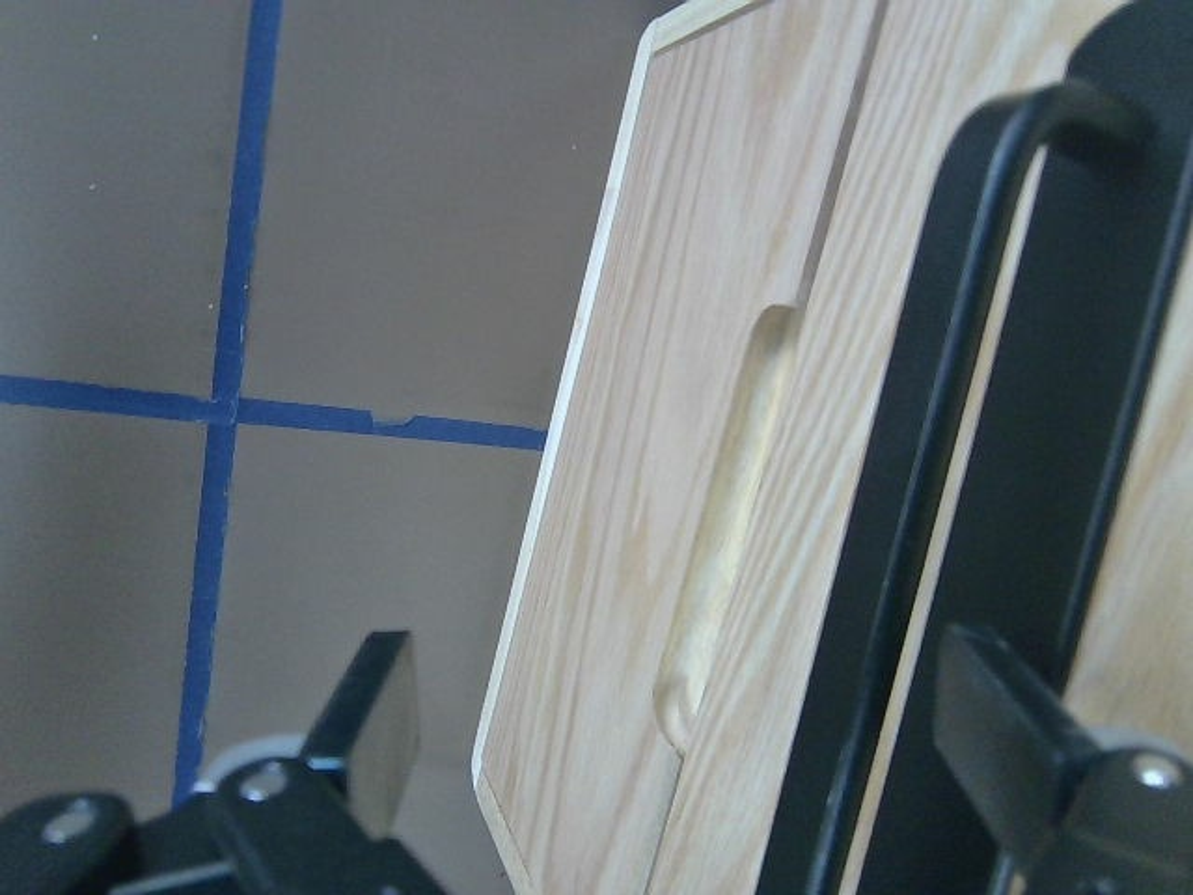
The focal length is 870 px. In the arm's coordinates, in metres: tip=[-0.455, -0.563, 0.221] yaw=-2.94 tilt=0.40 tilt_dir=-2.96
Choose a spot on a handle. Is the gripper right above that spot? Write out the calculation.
Handle: at (1070, 116)
Where the gripper would land: (442, 436)
Error right in the picture ≈ 0.051 m
Error up in the picture ≈ 0.091 m
Picture right, in the arm's axes = (cos(yaw), sin(yaw)) = (cos(-2.94), sin(-2.94)) = (-0.980, -0.200)
Picture up, in the arm's axes = (-sin(yaw), cos(yaw)) = (0.200, -0.980)
Move = error right * picture right + error up * picture up = 0.051 * (-0.980, -0.200) + 0.091 * (0.200, -0.980) = (-0.032, -0.099) m
Goal = tip + move = (-0.455, -0.563) + (-0.032, -0.099) = (-0.487, -0.662) m
Distance to move = sqrt((-0.032)^2 + (-0.099)^2) = 0.104 m
Lined up (within 0.02 m)? 0.104 >= 0.02, so no
